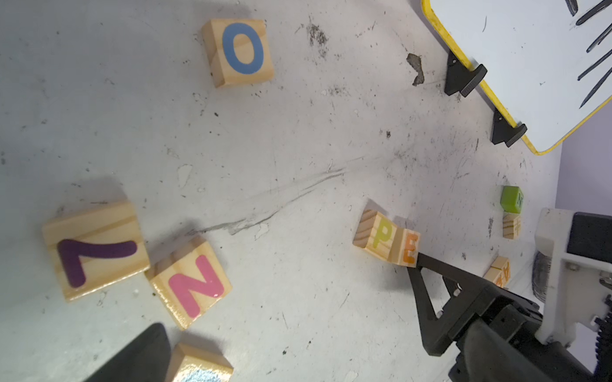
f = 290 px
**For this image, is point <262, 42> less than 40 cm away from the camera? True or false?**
true

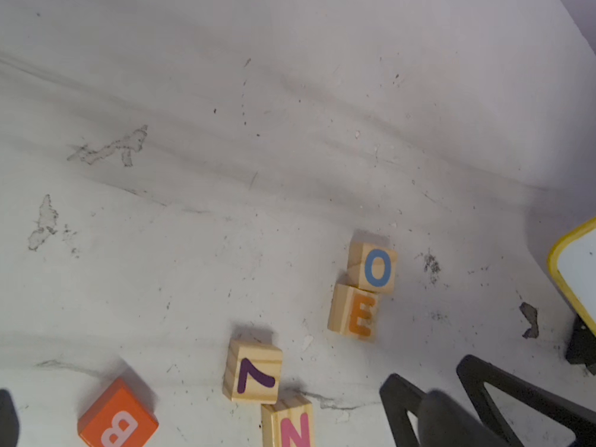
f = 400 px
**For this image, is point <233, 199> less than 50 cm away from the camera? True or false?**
true

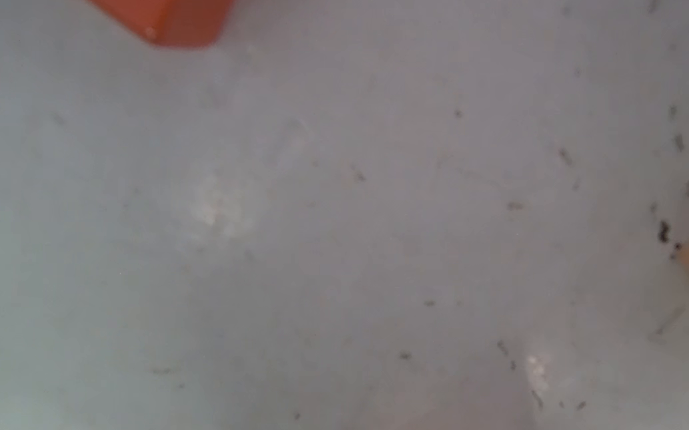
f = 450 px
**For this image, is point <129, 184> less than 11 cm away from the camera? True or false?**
true

